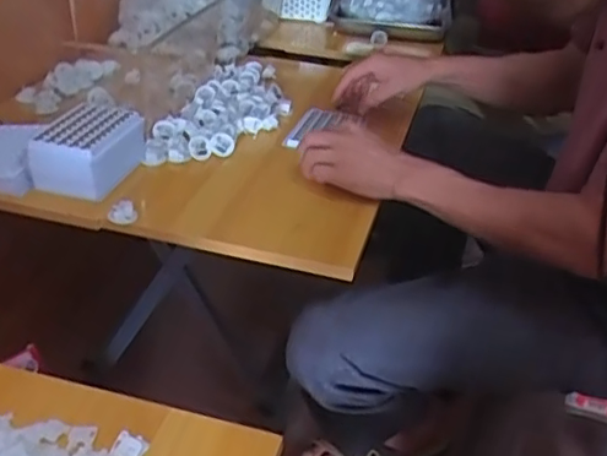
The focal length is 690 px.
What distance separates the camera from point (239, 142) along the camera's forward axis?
0.983m

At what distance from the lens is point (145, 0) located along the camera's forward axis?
122.7 centimetres

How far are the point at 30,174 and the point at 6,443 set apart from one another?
1.332 feet

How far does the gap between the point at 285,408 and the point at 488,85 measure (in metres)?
0.589

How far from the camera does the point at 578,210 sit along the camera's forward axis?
71.3 cm

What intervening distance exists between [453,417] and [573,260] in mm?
474

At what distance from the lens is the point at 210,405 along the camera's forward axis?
1233 millimetres

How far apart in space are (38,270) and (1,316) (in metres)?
0.127

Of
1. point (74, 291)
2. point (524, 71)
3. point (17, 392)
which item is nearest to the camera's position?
point (17, 392)

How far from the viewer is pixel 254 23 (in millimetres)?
1336

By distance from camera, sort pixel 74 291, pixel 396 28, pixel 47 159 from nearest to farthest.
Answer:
pixel 47 159, pixel 74 291, pixel 396 28

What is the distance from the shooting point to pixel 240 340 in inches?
44.20

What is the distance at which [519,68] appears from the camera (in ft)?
3.274

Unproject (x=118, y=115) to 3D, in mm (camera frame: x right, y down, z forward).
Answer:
(-240, -145, 899)

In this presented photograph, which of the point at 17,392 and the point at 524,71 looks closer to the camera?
the point at 17,392

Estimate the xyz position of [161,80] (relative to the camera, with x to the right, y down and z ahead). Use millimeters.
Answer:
(-229, -238, 1118)

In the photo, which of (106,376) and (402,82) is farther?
(106,376)

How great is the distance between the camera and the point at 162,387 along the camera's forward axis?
3.984 feet

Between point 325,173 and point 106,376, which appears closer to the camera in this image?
point 325,173

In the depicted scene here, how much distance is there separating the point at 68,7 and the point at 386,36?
23.70 inches

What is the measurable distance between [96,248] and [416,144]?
0.581 m

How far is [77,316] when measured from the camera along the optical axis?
1136mm

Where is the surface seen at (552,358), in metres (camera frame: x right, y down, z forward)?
(0.295, 0.155, 0.820)
